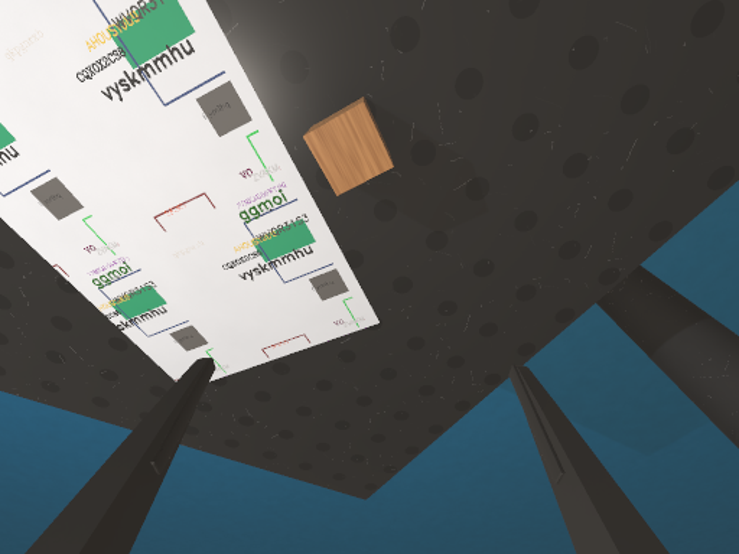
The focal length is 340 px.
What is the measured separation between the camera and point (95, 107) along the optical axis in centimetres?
20.7

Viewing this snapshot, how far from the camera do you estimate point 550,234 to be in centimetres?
25.4

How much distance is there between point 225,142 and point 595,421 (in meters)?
2.049

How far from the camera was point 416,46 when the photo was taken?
0.193m

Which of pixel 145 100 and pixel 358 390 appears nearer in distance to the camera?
pixel 145 100

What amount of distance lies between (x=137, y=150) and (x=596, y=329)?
1.587 metres

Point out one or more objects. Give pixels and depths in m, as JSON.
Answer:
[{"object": "cube", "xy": [350, 147], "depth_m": 0.186}]

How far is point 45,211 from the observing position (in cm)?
24.1

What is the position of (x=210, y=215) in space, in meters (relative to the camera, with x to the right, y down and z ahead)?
(-0.114, -0.044, 0.244)

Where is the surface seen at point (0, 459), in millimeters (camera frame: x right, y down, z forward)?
(-1938, 960, 1794)

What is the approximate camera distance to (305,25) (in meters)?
0.187

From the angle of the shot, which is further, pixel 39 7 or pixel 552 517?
pixel 552 517

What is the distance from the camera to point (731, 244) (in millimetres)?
1171

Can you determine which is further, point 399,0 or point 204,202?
point 204,202

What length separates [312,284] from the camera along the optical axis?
0.275 meters

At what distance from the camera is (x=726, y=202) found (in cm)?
109.3

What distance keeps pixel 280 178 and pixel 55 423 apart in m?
2.167

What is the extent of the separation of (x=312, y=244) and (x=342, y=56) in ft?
0.400
